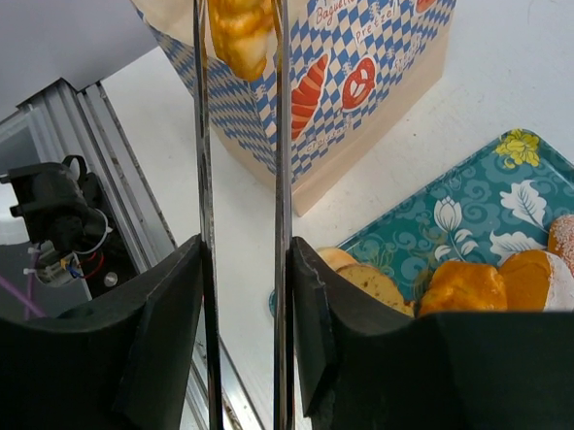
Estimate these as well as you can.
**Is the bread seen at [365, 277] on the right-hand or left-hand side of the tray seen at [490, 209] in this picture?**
left

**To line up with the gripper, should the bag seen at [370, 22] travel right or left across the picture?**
left

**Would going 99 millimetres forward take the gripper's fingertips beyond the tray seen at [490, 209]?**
no

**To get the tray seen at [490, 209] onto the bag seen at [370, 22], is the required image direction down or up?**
up

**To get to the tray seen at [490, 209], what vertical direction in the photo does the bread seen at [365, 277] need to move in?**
up

